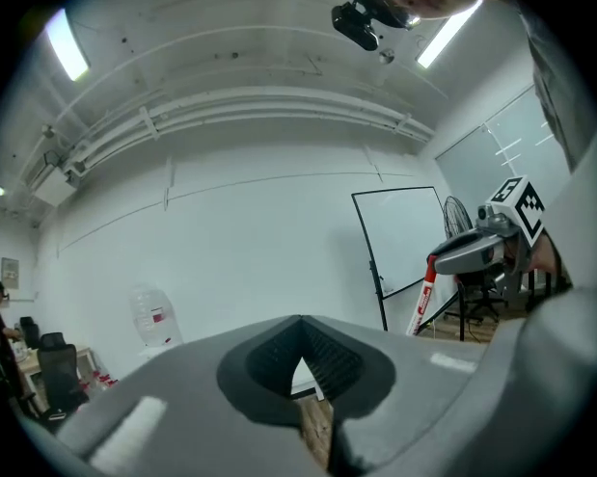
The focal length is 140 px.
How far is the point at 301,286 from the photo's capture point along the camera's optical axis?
1.20 metres

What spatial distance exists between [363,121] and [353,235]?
4.824 ft

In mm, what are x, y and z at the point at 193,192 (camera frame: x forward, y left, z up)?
(1200, 1018, 455)

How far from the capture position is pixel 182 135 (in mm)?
1331

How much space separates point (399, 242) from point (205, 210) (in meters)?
1.75

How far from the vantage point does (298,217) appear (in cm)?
134.8

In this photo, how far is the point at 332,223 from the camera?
1.41 m

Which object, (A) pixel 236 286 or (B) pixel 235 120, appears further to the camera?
(B) pixel 235 120

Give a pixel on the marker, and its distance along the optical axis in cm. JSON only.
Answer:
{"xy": [423, 299], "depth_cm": 17.1}

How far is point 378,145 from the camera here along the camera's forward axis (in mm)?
1953

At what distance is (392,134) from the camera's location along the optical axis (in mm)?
2196

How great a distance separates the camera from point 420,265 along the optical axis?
1114 mm

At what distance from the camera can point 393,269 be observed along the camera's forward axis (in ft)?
3.49

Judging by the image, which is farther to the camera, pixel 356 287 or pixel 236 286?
pixel 356 287

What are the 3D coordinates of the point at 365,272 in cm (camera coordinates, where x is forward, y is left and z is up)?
(135.2, -66.2, -33.4)

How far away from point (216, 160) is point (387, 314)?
2442 millimetres

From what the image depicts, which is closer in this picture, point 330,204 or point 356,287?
point 356,287

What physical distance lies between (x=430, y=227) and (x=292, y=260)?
4.858ft
